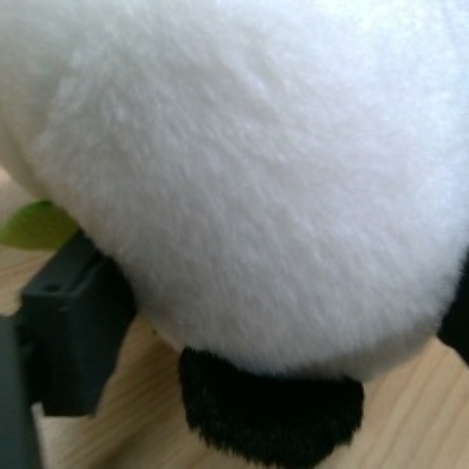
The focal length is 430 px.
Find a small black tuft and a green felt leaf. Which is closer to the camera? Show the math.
Small black tuft: at (278, 421), depth ≈ 7.3 cm
Green felt leaf: at (40, 229), depth ≈ 13.4 cm
Comparison: 7.3 < 13.4
Answer: small black tuft
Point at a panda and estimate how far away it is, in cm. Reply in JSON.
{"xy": [270, 143], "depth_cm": 6.0}
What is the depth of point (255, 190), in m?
0.063
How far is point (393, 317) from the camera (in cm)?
7.1
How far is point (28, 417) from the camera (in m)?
0.052
